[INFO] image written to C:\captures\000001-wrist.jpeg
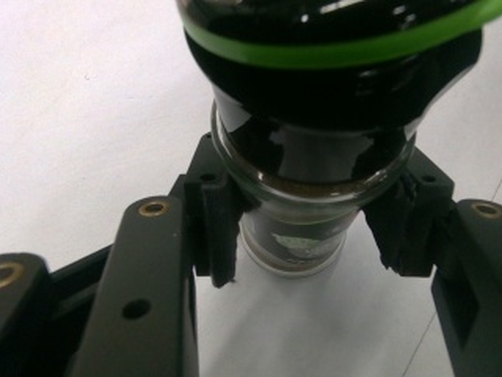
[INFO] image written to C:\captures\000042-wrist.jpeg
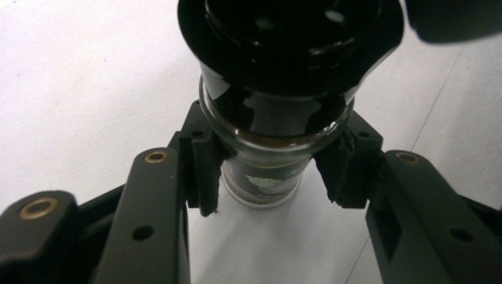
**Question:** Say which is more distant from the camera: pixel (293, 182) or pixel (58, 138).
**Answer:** pixel (58, 138)

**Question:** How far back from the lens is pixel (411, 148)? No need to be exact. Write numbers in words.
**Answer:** fifteen centimetres

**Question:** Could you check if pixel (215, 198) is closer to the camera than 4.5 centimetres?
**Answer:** no

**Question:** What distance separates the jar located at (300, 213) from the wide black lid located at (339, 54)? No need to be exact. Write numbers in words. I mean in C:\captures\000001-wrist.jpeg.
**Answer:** four centimetres

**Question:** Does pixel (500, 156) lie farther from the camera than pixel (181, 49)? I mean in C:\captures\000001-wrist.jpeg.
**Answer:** no

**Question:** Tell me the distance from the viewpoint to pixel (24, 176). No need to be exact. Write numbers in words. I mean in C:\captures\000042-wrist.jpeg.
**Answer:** fourteen centimetres

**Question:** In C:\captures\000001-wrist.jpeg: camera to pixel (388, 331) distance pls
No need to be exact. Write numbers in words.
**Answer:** twelve centimetres

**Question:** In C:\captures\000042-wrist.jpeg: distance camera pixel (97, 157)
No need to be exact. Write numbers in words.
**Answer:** fourteen centimetres

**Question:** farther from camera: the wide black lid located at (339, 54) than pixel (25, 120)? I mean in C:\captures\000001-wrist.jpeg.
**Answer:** no

